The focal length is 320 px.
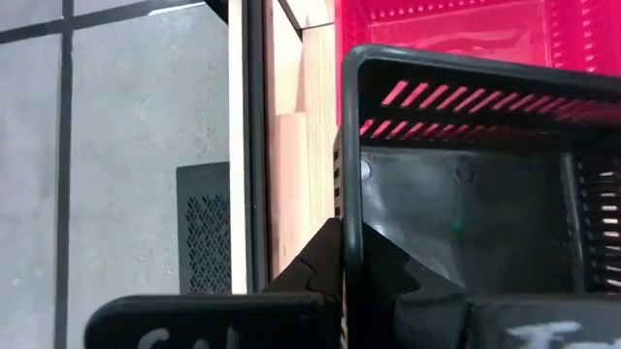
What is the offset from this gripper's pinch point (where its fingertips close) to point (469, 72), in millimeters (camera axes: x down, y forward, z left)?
(-56, 0, -45)

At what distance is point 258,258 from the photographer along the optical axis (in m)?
0.297

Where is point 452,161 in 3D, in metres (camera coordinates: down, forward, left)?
(-0.009, 0.171, -0.076)

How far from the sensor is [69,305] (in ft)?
4.289

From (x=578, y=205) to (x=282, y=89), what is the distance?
25.7 cm

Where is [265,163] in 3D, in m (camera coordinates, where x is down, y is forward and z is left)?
(-0.014, 0.315, 0.048)

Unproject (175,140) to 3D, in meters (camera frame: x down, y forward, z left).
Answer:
(-0.151, 1.250, 0.551)

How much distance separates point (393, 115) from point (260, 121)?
0.652ft

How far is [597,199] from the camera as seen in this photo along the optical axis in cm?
16.9

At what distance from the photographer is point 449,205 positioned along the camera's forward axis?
168 millimetres

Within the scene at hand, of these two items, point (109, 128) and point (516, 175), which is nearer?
point (516, 175)

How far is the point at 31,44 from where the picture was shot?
1.518 metres

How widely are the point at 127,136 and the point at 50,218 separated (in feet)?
1.721

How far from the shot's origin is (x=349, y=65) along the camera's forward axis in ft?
0.325

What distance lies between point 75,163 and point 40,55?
598mm

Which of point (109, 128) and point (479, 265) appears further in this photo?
point (109, 128)

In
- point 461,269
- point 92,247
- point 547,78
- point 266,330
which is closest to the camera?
point 266,330

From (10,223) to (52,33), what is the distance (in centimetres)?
91.6

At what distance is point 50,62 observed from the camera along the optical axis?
1474mm

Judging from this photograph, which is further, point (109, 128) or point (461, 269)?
point (109, 128)

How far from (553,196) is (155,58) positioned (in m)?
1.486

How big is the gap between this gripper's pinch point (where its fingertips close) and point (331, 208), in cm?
18.0

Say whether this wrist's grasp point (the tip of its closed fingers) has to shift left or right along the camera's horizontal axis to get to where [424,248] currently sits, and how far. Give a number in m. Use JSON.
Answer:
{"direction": "right", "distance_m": 0.047}

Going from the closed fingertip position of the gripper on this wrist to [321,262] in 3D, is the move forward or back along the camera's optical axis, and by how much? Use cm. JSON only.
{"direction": "back", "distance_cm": 3.7}

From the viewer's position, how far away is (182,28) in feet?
4.251

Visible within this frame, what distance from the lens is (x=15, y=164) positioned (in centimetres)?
146.6

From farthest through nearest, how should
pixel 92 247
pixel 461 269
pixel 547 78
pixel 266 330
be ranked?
pixel 92 247
pixel 461 269
pixel 547 78
pixel 266 330
